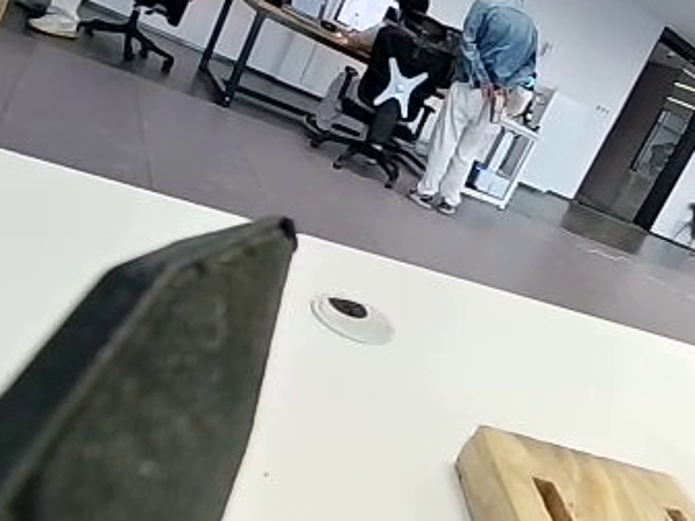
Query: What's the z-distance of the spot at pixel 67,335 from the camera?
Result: Maybe 65 millimeters.
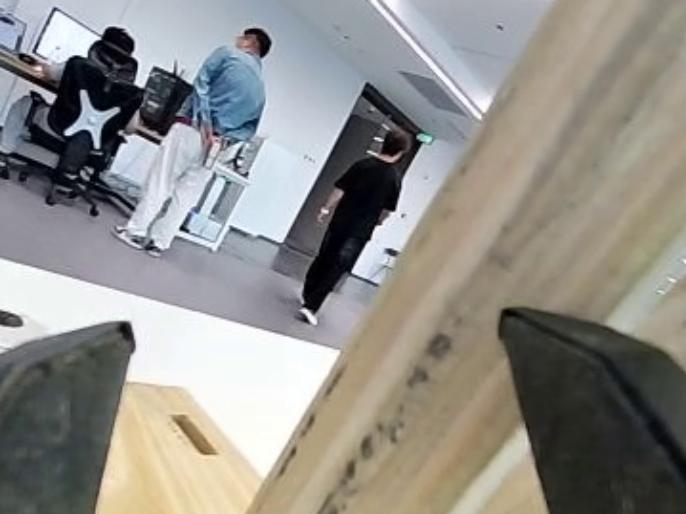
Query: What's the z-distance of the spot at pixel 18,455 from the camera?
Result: Maybe 58 millimeters.
